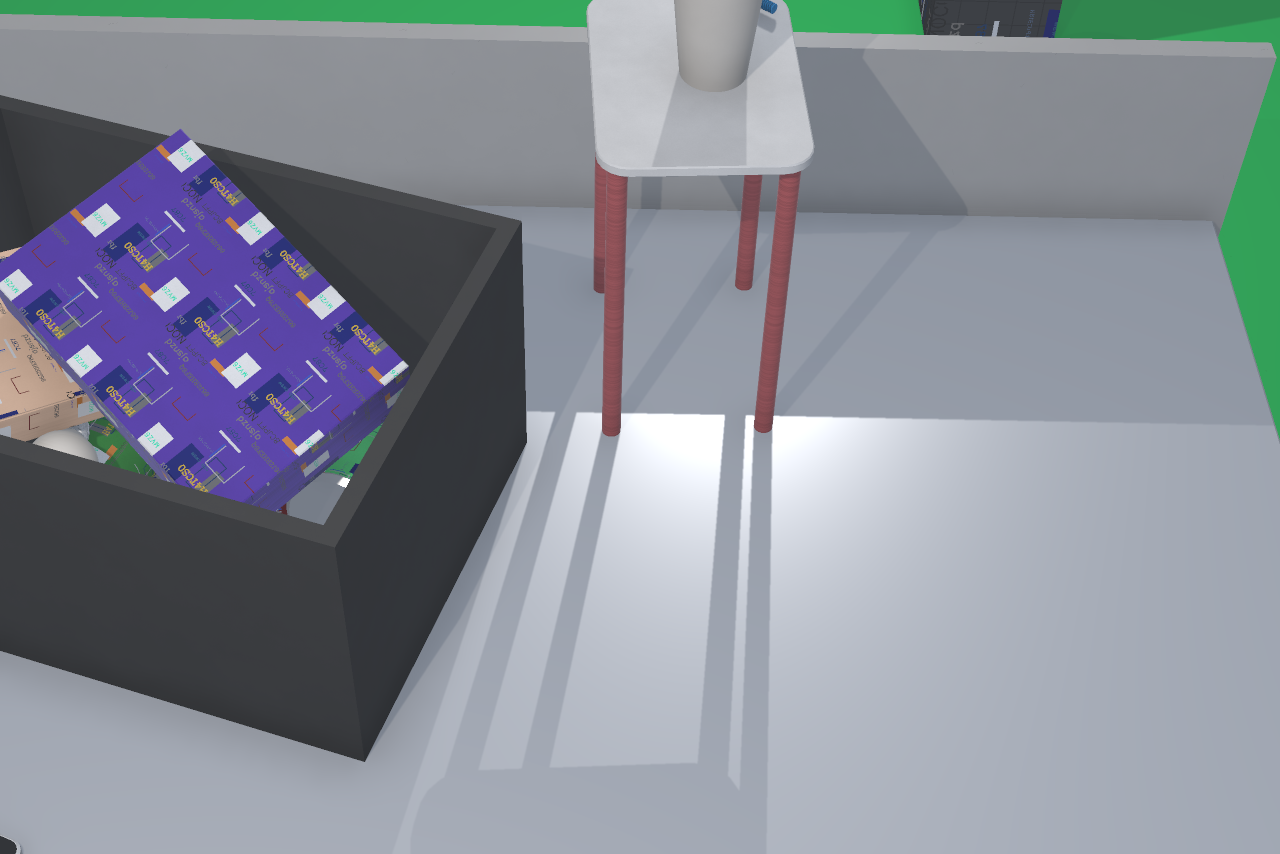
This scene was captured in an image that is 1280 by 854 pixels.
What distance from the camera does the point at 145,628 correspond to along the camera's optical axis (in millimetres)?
1230

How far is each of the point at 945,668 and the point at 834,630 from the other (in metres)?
0.080

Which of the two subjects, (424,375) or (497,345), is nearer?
(424,375)

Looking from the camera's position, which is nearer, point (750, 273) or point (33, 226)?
point (33, 226)

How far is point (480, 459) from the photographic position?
1.345 meters

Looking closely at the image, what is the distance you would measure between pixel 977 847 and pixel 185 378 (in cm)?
57.8

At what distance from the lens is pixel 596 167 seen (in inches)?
58.20

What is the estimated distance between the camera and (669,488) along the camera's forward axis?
4.688ft

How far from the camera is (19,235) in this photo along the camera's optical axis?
1429 mm

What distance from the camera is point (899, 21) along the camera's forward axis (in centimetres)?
299.7

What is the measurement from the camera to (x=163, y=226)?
4.014 feet

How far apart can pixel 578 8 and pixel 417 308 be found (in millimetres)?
1724

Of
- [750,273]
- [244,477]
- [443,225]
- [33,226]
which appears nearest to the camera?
[244,477]

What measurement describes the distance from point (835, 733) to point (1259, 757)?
0.922 ft

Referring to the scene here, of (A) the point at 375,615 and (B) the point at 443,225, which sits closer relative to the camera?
(A) the point at 375,615

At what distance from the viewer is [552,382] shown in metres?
1.500

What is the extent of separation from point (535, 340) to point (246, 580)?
17.24 inches

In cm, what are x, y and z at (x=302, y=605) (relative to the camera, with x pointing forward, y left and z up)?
(115.3, 20.1, -10.6)

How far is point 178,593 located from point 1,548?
12.5cm

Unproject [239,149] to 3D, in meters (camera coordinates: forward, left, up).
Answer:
(1.602, 0.332, 0.230)

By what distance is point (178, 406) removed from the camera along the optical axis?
1.184m

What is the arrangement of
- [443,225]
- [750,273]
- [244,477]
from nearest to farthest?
[244,477], [443,225], [750,273]

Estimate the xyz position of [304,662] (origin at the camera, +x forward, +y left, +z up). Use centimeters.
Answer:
(119.7, 20.8, -14.6)
